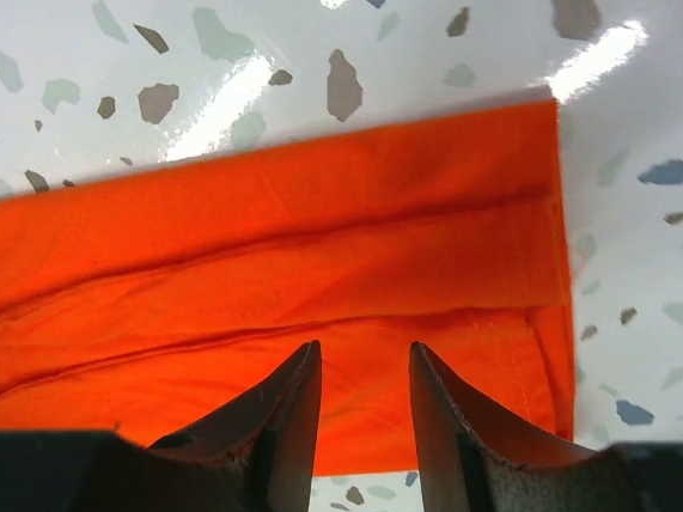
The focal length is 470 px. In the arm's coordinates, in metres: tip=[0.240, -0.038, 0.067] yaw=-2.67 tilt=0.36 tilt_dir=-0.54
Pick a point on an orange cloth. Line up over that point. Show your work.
Orange cloth: pixel (145, 296)
Going straight down, the gripper lands at: (389, 271)
Error right in the picture ≈ -0.116 m
Error up in the picture ≈ -0.025 m
Picture right, in the arm's axes = (cos(yaw), sin(yaw)) = (cos(-2.67), sin(-2.67)) = (-0.891, -0.454)
Picture up, in the arm's axes = (-sin(yaw), cos(yaw)) = (0.454, -0.891)
Move = error right × picture right + error up × picture up = -0.116 × (-0.891, -0.454) + (-0.025) × (0.454, -0.891) = (0.092, 0.075) m
Target = tip + move = (0.240, -0.038) + (0.092, 0.075) = (0.332, 0.037) m
Length of the move = √(0.092² + 0.075²) = 0.119 m
Already lined up (within 0.02 m)? 0.119 ≥ 0.02, so no
